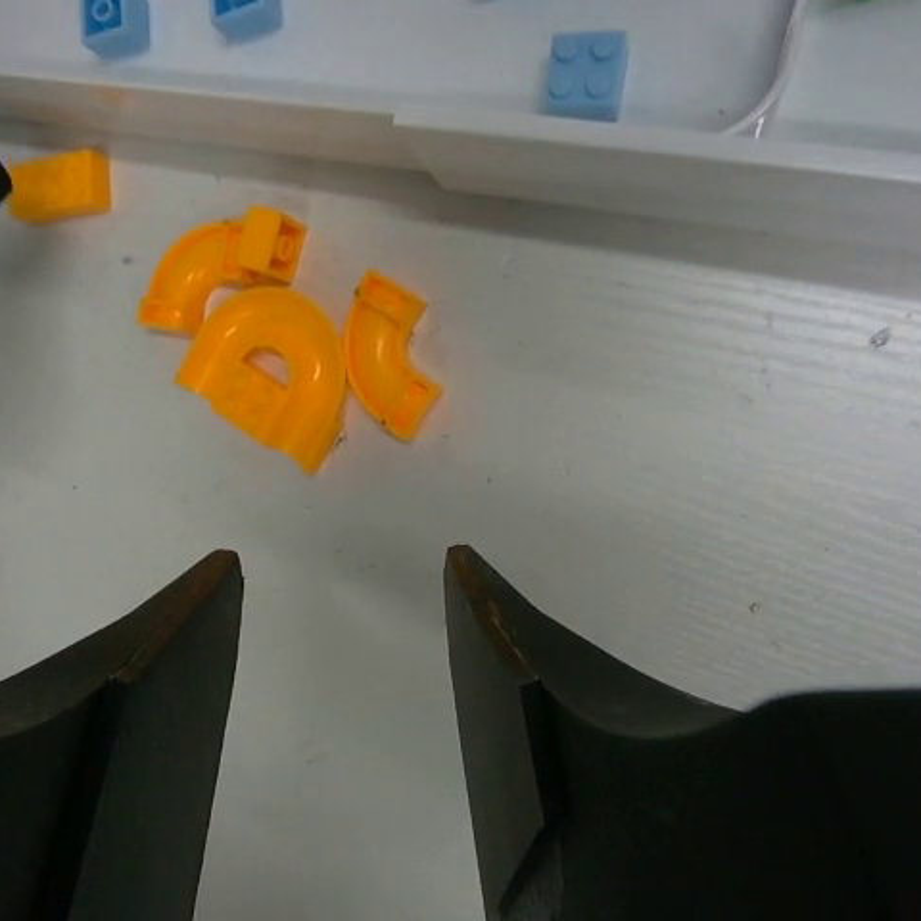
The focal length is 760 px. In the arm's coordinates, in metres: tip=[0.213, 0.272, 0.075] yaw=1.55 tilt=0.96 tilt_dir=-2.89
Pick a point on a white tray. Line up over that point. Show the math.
White tray: at (866, 158)
Going straight down, the gripper lands at: (422, 544)
Error right in the image ≈ 0.092 m
Error up in the image ≈ 0.067 m
Image right, in the arm's axes = (cos(yaw), sin(yaw)) = (cos(1.55), sin(1.55)) = (0.021, 1.000)
Image up, in the arm's axes = (-sin(yaw), cos(yaw)) = (-1.000, 0.021)
Move = error right · image right + error up · image up = 0.092 · (0.021, 1.000) + 0.067 · (-1.000, 0.021) = (-0.065, 0.093) m
New position = tip + move = (0.213, 0.272) + (-0.065, 0.093) = (0.148, 0.365) m
Distance to move = √((-0.065)² + 0.093²) = 0.113 m
Lined up to begin with (within 0.02 m)? 0.113 ≥ 0.02, so no
